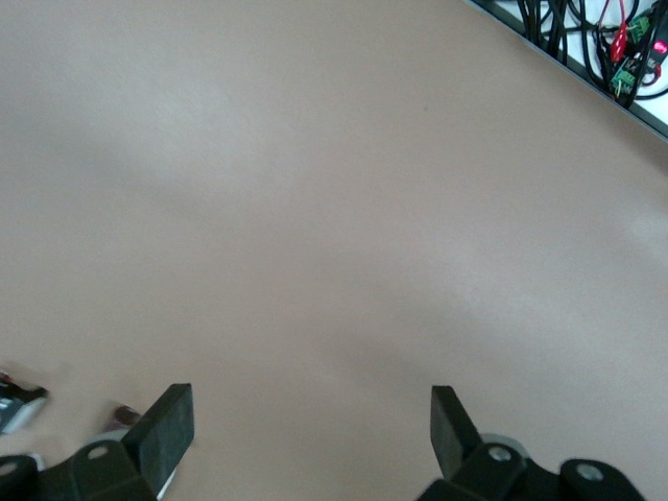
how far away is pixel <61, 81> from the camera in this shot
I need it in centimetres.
About 41.1 centimetres from the camera.

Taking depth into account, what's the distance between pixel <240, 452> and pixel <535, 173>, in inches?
roughly 18.5 inches

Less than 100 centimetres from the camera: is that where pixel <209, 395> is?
yes

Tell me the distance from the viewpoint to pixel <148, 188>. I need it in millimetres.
Maybe 430 millimetres.

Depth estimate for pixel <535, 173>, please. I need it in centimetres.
45.2 centimetres.

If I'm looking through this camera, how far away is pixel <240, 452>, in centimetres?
Looks like 47.5 centimetres.

